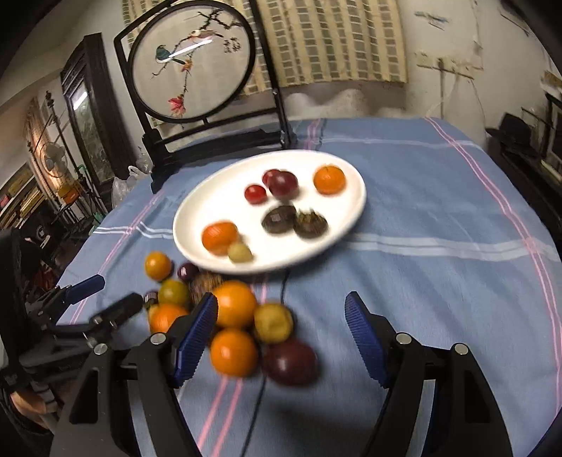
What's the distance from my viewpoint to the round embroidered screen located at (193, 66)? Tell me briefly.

333 millimetres or so.

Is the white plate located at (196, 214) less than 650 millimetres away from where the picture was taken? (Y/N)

Y

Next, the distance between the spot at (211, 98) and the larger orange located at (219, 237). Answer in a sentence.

I get 340 millimetres.

